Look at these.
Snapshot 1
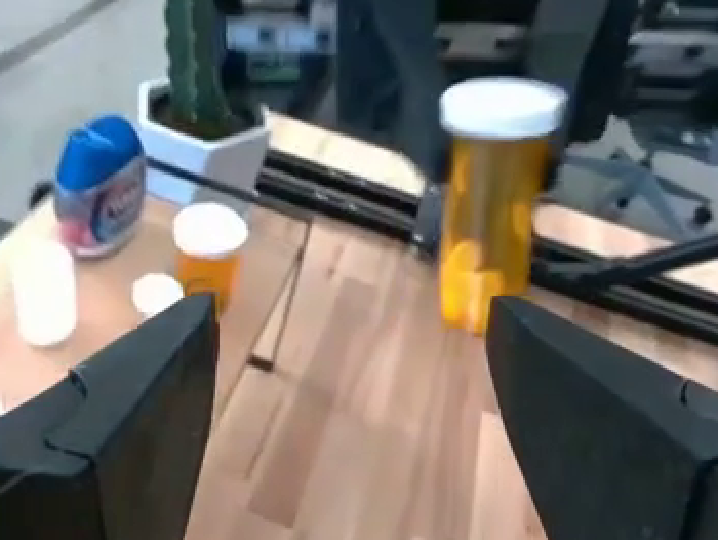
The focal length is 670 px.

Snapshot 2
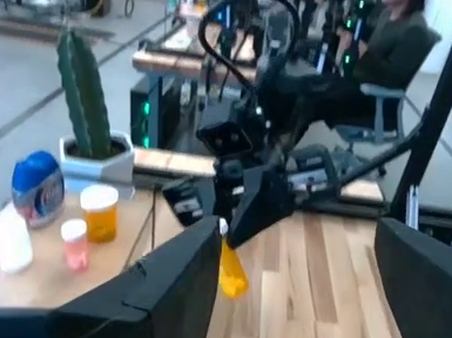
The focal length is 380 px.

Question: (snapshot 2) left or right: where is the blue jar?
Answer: left

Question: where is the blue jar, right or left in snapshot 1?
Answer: left

